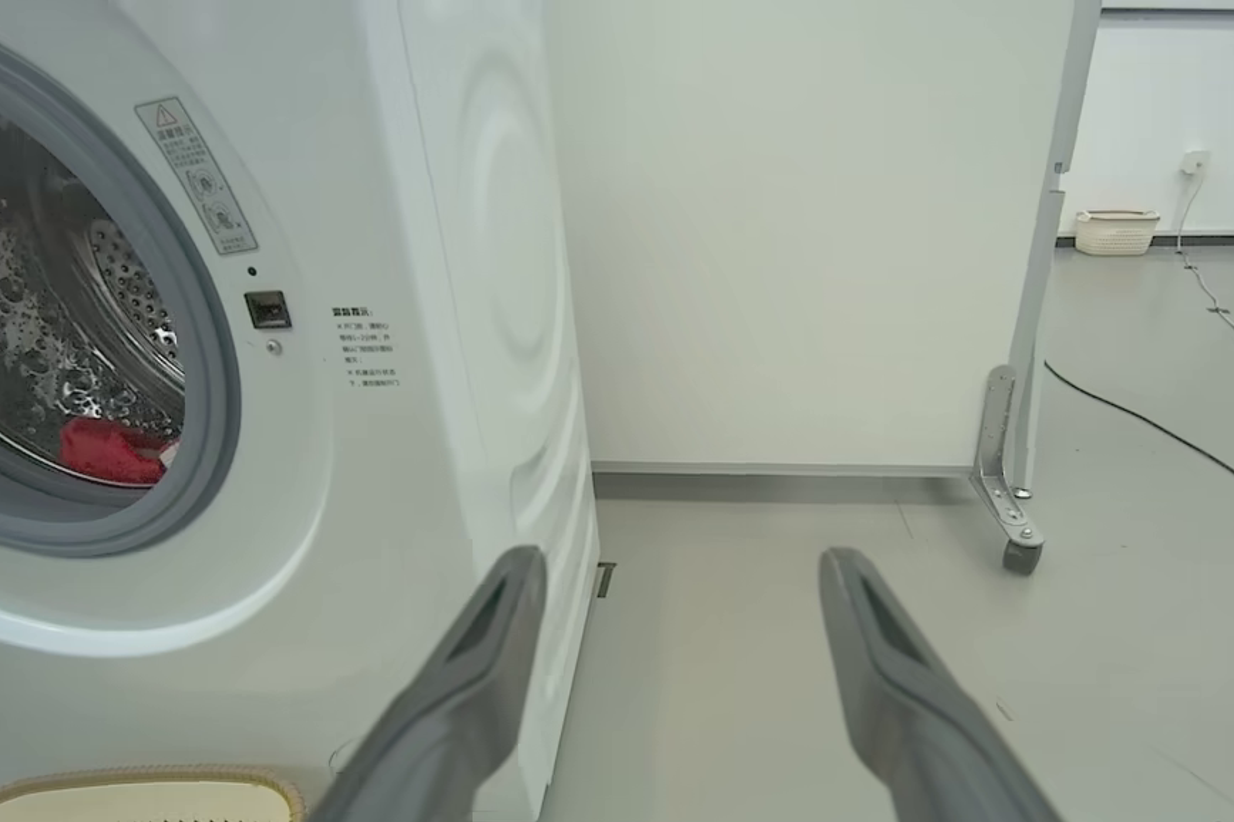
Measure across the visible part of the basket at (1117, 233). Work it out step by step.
Physical size ≈ 29.7 cm
Opposite edges: (1076, 233), (1153, 233)
Apparent size = 1153 - 1076 = 77 px
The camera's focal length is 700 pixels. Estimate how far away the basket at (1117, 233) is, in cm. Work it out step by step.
Distance = focal length × physical size / apparent size = 700 × 29.7 / 77 = 270.0 cm
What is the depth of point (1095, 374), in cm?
149.0
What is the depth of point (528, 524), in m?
0.566
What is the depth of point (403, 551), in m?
0.435
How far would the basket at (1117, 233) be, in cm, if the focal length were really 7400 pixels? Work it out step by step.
Distance = focal length × physical size / apparent size = 7400 × 29.7 / 77 = 2854.3 cm
